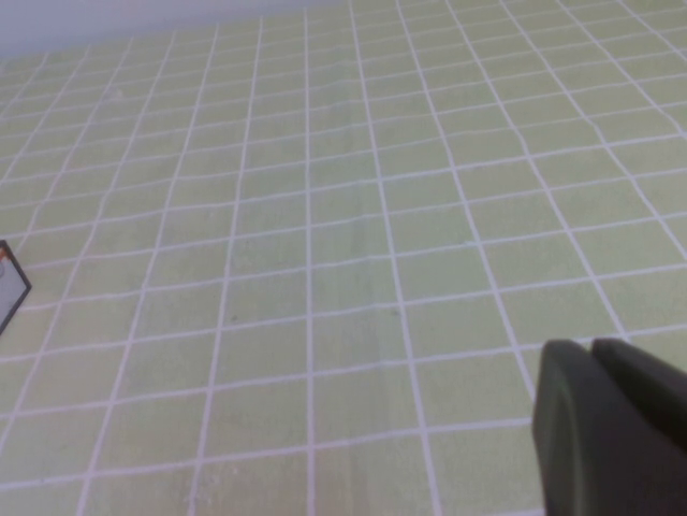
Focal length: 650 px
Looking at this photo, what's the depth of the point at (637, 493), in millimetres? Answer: About 68 mm from the camera.
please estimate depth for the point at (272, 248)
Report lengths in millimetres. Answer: Roughly 414 mm.
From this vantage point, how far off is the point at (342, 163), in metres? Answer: Roughly 0.480 m from the viewpoint.
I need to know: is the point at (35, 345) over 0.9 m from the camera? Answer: no
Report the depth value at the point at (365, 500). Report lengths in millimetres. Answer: It's about 275 mm away.
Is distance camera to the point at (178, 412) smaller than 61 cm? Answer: yes
